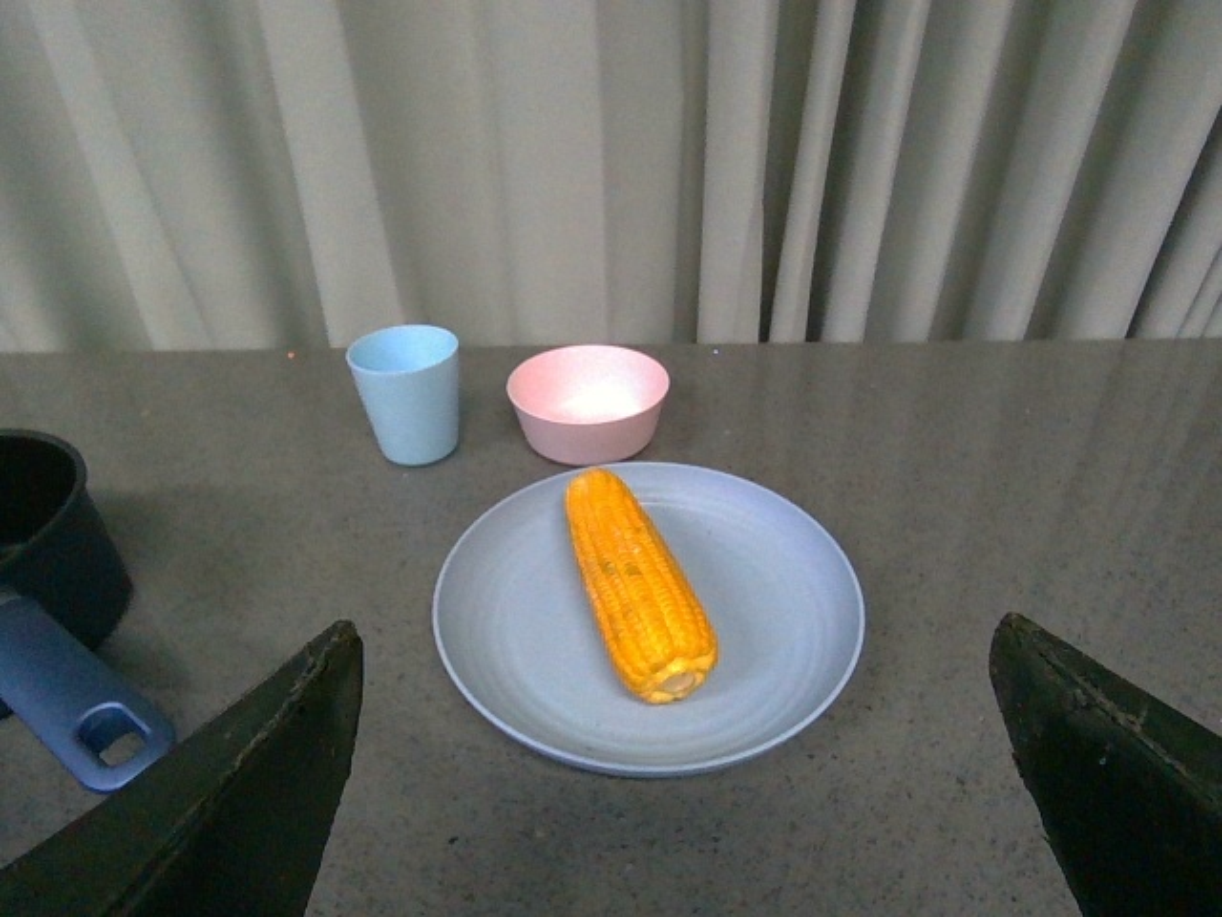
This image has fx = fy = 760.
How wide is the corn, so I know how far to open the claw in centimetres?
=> 4.7
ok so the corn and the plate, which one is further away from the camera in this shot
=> plate
